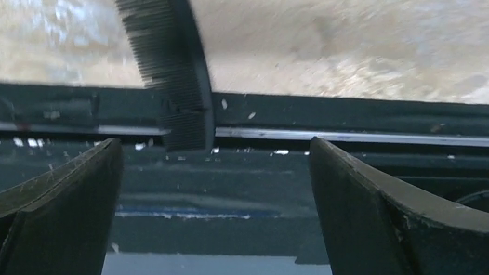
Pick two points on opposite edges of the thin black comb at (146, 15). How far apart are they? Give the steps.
Real size ≈ 3.5 cm
Opposite edges: (123, 23), (189, 2)
Size in pixels = √((189 - 123)² + (23 - 2)²) = 69 px
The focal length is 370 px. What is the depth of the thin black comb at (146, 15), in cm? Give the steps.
Depth = focal length × real size / size in pixels = 370 × 3.5 / 69 = 18.8 cm
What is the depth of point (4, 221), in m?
0.068
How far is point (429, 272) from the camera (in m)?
0.065
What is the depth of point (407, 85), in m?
0.211
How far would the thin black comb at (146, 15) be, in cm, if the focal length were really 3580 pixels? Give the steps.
Depth = focal length × real size / size in pixels = 3580 × 3.5 / 69 = 181.6 cm
